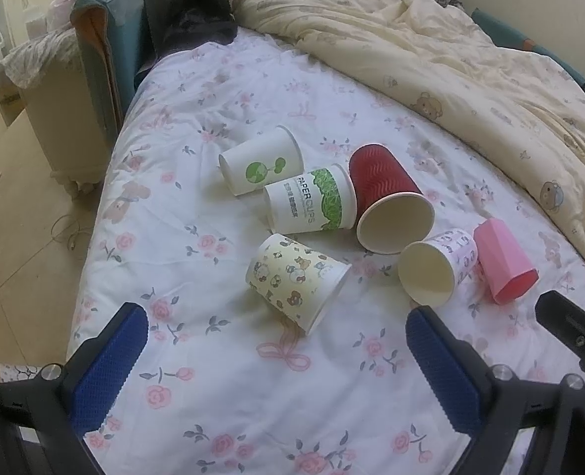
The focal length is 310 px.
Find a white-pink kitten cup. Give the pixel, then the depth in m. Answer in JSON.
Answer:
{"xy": [440, 266], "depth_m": 0.265}

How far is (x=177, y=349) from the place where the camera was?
0.236 m

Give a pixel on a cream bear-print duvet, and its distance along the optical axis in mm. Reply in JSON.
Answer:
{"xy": [496, 65], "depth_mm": 683}

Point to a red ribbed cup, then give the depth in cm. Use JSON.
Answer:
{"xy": [388, 198], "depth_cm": 28.0}

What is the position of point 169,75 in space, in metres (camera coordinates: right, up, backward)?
(-0.227, 0.300, -0.478)

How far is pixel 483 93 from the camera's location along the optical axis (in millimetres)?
523

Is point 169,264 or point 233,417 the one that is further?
point 169,264

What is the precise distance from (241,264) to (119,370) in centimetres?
21.7

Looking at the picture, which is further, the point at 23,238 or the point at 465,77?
the point at 23,238

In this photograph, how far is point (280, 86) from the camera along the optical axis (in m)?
0.522

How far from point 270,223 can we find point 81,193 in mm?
944

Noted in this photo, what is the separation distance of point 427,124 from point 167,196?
0.473 meters

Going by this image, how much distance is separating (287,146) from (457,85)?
0.447m

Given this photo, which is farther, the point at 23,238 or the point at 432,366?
the point at 23,238

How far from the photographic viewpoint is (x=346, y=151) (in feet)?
1.447

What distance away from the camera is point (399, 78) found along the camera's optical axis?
1.710ft

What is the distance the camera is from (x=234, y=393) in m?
0.217

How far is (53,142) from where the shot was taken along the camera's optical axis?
2.193ft

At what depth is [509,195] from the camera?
0.418m

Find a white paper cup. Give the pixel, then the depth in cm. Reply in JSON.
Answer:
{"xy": [259, 159], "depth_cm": 32.3}

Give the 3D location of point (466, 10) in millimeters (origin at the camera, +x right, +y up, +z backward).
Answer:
(987, 1215, -1120)

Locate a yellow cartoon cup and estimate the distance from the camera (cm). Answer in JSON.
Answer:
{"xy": [296, 280], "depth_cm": 23.2}

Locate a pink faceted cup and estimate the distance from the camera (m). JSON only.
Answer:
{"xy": [504, 260], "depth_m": 0.290}
